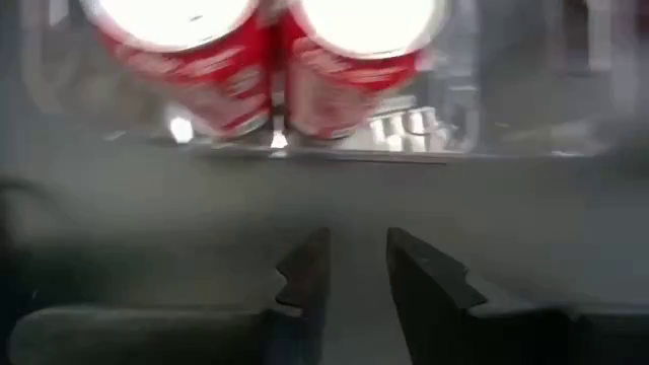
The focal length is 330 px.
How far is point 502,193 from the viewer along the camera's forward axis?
0.267 metres

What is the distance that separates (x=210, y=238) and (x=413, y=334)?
0.187 m

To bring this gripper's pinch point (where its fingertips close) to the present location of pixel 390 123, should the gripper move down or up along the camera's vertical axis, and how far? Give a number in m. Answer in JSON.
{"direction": "up", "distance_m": 0.068}

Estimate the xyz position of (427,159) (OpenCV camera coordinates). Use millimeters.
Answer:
(79, -21, 260)

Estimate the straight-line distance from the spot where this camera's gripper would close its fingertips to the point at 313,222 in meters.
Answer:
0.139

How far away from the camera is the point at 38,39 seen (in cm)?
22.7

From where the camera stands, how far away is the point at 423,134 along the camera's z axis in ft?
0.855

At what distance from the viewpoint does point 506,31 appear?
0.898ft

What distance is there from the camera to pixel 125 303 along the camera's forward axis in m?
0.227

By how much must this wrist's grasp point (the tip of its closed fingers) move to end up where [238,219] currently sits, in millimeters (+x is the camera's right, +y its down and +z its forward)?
(-75, 6, 130)

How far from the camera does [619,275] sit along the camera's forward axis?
27.6 centimetres

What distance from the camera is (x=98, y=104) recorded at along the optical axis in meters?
0.231

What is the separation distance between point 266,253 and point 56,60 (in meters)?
0.201

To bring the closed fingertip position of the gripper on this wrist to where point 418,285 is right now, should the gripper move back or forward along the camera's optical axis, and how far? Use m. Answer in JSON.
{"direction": "back", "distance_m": 0.033}

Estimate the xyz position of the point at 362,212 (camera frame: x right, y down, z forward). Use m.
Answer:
(0.027, 0.020, 0.252)

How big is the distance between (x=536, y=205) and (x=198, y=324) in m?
0.301

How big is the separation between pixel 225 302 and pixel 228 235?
0.158ft

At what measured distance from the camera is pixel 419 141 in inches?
10.25

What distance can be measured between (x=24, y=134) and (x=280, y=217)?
18.4 cm

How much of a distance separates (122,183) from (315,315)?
0.214 meters

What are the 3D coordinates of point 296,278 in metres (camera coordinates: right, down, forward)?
(-0.006, 0.019, 0.068)

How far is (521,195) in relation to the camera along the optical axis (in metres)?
0.268

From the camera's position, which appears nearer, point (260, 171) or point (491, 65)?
point (260, 171)

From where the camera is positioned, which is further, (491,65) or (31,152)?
(491,65)
